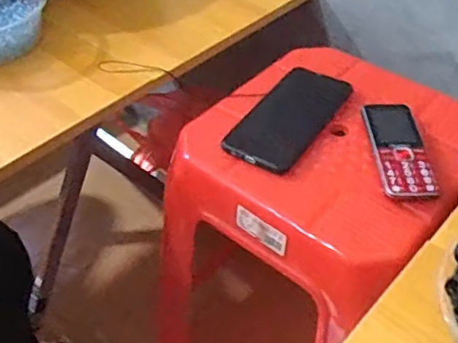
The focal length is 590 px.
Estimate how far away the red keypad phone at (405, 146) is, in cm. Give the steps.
Edges: (387, 104), (413, 199)
True size parallel to the image plane ≈ 9.8 cm
Size in pixels = sqrt((413 - 387)^2 + (199 - 104)^2) = 98 px
Depth = focal length * true size / size in pixels = 590 * 9.8 / 98 = 59.0 cm
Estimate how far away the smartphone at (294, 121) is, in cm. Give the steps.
Edges: (327, 75), (249, 164)
True size parallel to the image plane ≈ 12.5 cm
Size in pixels = sqrt((327 - 249)^2 + (164 - 75)^2) = 118 px
Depth = focal length * true size / size in pixels = 590 * 12.5 / 118 = 62.5 cm
